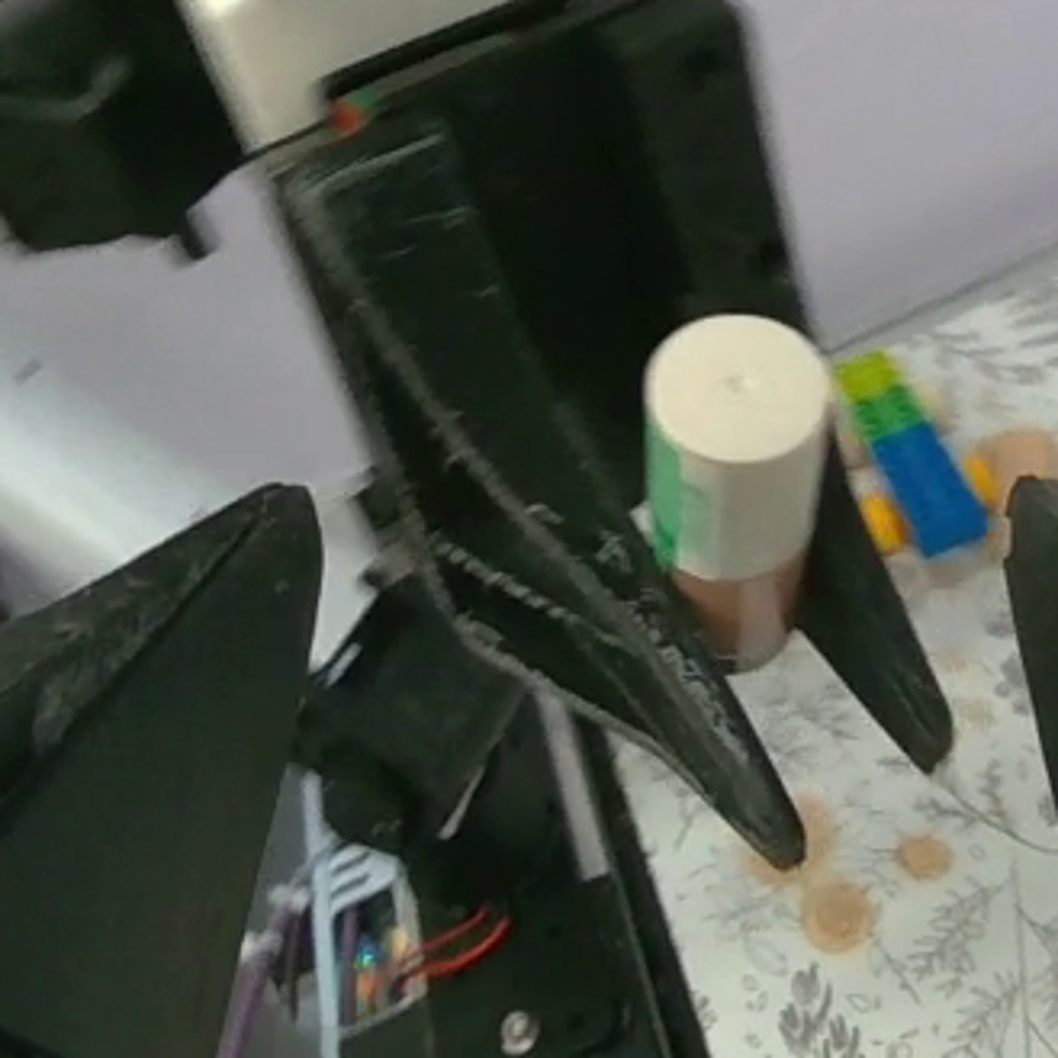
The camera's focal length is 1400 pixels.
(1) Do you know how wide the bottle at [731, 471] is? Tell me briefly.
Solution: About 23 millimetres, judging by the image.
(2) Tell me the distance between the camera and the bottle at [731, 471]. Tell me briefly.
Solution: Somewhere near 176 millimetres.
